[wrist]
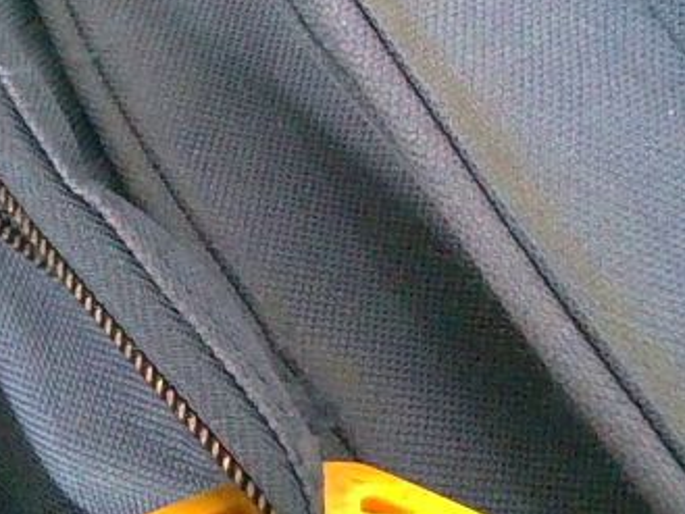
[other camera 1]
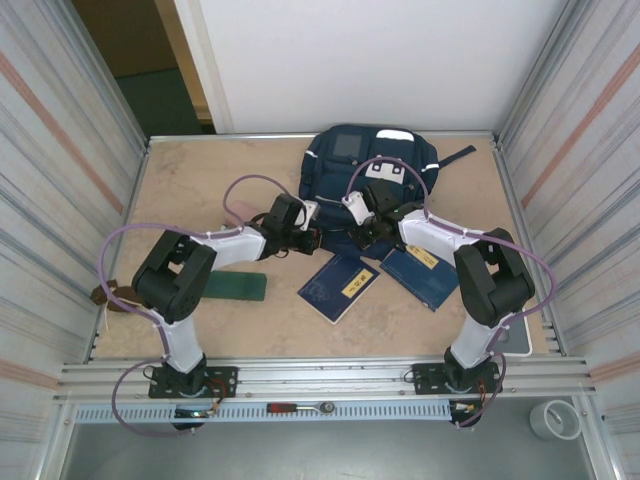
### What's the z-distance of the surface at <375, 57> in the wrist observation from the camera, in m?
0.105 m

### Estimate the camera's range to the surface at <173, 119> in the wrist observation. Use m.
0.110 m

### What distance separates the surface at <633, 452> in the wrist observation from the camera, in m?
0.101 m

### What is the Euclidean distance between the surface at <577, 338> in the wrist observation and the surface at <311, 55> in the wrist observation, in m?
0.050 m

